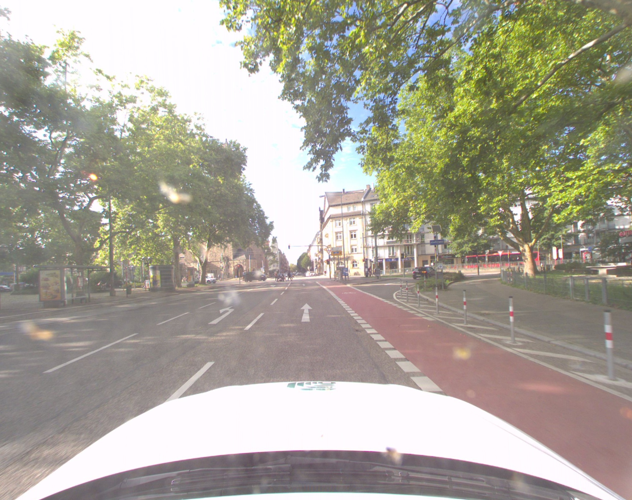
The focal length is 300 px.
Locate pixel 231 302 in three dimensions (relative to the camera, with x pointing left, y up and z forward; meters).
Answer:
(4.58, -2.81, 15.80)

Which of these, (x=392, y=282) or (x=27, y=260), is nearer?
(x=392, y=282)

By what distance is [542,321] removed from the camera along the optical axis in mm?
7728

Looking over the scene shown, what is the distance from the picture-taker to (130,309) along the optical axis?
15.4 meters

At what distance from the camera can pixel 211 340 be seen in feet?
21.5

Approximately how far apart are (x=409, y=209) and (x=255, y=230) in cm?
2411

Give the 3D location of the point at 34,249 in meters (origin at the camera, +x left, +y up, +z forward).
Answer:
(55.84, -0.01, 57.74)

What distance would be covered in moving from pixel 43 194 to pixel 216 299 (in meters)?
10.4

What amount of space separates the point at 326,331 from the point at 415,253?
227ft

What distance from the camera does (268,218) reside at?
47.9 meters

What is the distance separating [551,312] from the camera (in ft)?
29.5

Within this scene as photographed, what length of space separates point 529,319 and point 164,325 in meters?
10.3

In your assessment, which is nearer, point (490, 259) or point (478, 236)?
point (490, 259)

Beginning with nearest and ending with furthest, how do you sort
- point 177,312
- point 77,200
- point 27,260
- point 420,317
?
point 420,317 → point 177,312 → point 77,200 → point 27,260

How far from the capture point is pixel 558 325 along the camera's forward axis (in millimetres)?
7227

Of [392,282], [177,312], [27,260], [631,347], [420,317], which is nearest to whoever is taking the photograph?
[631,347]

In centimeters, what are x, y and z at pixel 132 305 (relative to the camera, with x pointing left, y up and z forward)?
(1190, -352, 1879)

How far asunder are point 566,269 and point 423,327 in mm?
35119

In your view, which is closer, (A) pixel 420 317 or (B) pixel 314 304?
(A) pixel 420 317

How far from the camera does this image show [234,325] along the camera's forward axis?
27.7 feet

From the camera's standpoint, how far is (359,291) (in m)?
20.0

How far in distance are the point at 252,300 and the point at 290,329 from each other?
888 centimetres

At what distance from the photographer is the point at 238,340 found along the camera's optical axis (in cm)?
646
